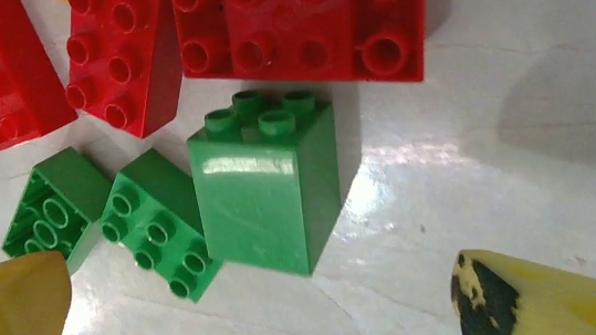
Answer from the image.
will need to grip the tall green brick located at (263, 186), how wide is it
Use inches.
1.7 inches wide.

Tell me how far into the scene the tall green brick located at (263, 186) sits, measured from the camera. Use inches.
Its depth is about 4.3 inches.

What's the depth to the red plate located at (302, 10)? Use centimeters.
Approximately 10.2 centimeters.

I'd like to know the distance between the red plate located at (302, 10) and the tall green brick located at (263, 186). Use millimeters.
I'd say 44 millimeters.

